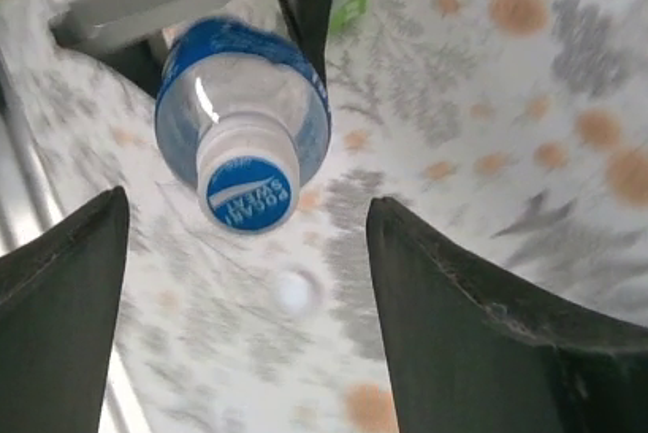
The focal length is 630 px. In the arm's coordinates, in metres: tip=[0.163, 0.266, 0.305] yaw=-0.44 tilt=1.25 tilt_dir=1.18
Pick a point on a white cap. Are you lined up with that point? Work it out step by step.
White cap: at (246, 157)
Going straight down, the gripper lands at: (265, 235)
Offset right in the picture ≈ -0.004 m
Offset up in the picture ≈ 0.020 m
Picture right, in the arm's axes = (cos(yaw), sin(yaw)) = (cos(-0.44), sin(-0.44)) = (0.905, -0.426)
Picture up, in the arm's axes = (-sin(yaw), cos(yaw)) = (0.426, 0.905)
Move = offset right × picture right + offset up × picture up = -0.004 × (0.905, -0.426) + 0.020 × (0.426, 0.905) = (0.005, 0.020) m
New position = tip + move = (0.163, 0.266) + (0.005, 0.020) = (0.168, 0.286) m
Distance to move = √(0.005² + 0.020²) = 0.021 m
Lined up (within 0.02 m)? 0.021 ≥ 0.02, so no
